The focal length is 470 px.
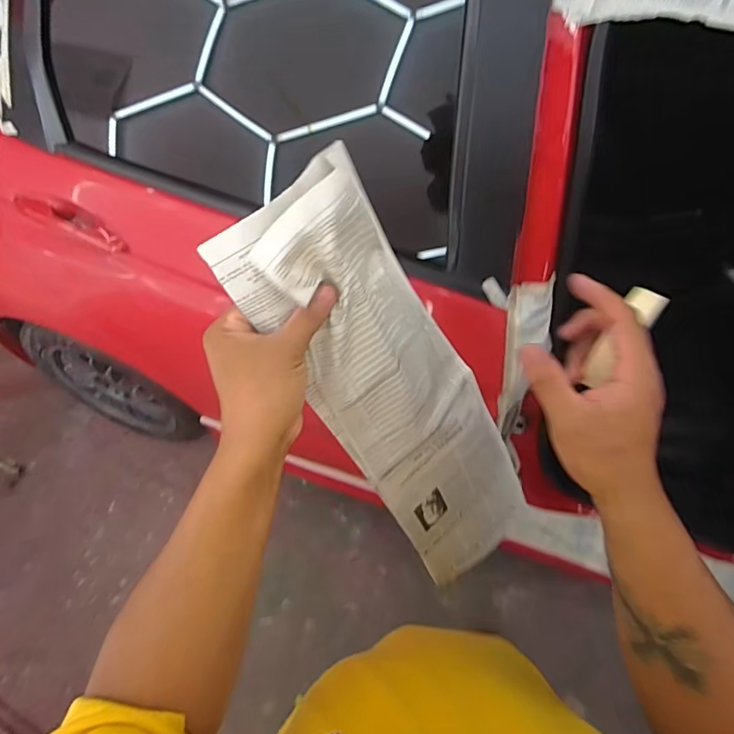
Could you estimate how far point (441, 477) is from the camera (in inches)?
20.56

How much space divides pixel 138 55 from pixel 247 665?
2104 mm

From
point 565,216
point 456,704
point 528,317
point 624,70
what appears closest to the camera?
point 456,704

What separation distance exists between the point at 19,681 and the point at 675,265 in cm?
217.1

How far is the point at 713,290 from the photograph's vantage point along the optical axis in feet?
4.176

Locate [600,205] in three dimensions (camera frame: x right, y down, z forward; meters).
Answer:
(0.676, -0.476, 1.369)

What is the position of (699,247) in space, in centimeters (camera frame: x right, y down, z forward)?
(88.1, -32.6, 127.5)

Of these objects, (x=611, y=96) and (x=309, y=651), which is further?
(x=309, y=651)

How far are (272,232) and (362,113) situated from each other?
141.8 cm

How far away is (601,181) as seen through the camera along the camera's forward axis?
1338 mm

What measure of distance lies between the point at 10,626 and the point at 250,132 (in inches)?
67.46

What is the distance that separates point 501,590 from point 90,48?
225.5 cm

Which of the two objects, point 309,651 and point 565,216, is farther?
point 309,651

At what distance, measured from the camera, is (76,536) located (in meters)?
1.499

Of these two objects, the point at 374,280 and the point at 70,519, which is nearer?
the point at 374,280

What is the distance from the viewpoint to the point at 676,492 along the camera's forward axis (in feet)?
4.873

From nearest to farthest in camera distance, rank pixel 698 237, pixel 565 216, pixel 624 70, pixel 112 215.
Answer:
pixel 565 216 → pixel 112 215 → pixel 624 70 → pixel 698 237

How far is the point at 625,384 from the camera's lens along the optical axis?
339 mm

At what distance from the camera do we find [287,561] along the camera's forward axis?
145.9 cm

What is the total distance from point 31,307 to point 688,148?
1.715 m

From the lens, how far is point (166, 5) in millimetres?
1538

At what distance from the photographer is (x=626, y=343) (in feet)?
1.108

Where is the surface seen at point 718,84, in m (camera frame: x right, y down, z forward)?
(0.834, -0.677, 1.108)
